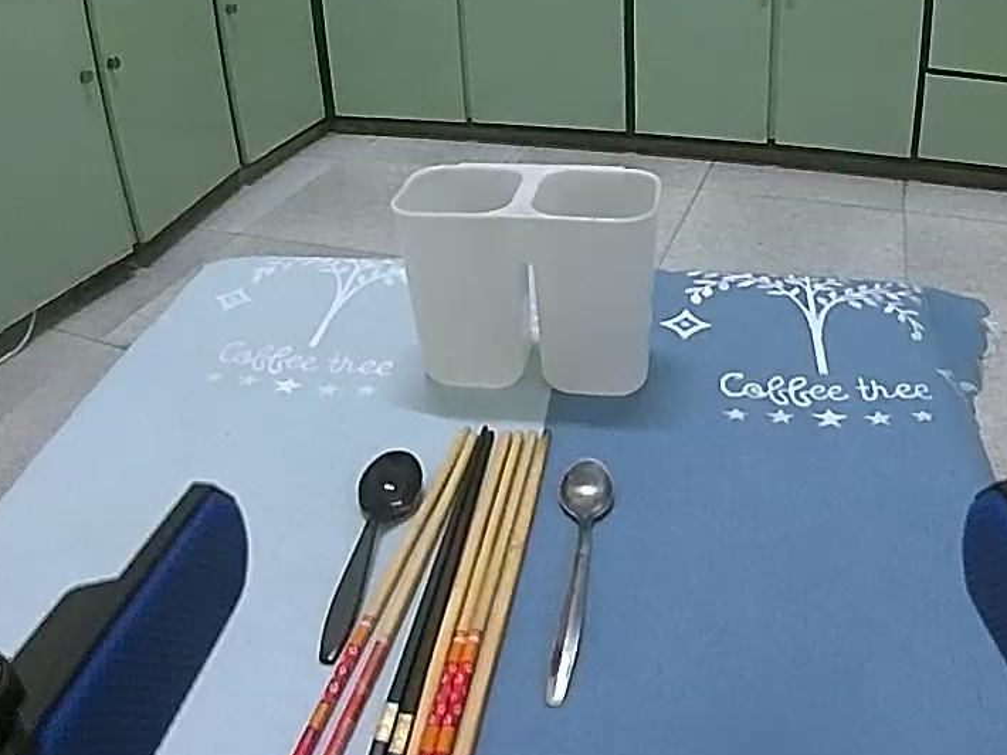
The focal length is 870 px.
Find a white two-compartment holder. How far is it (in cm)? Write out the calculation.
Location: (497, 241)
Opposite edges: (408, 269), (651, 283)
Size in the image = sqrt((651 - 408)^2 + (283 - 269)^2) = 243 px
True size: about 14.2 cm
Depth = focal length * true size / size in the image = 870 * 14.2 / 243 = 50.8 cm
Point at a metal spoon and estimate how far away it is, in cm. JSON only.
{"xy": [583, 491], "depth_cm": 44.4}
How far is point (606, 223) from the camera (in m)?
0.47
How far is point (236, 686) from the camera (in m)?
0.33
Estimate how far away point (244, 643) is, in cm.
35.4
